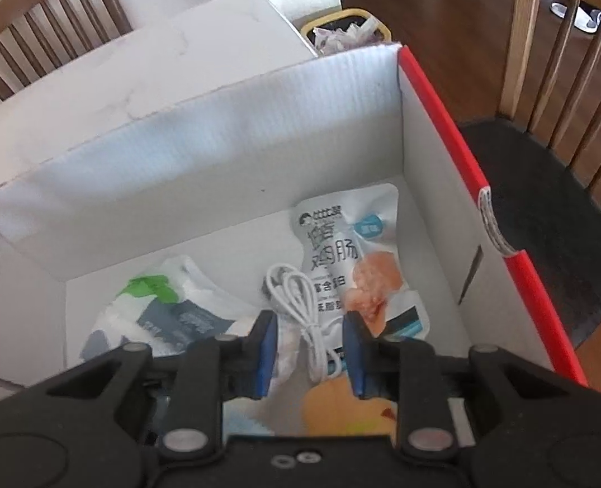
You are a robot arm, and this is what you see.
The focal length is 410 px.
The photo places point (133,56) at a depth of 42.6 cm.
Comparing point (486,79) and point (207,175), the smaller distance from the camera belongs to point (207,175).
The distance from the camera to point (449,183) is 17.5 cm.
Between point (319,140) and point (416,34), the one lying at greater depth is point (416,34).
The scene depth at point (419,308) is 20.5 cm.
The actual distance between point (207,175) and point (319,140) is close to 6.8 cm.
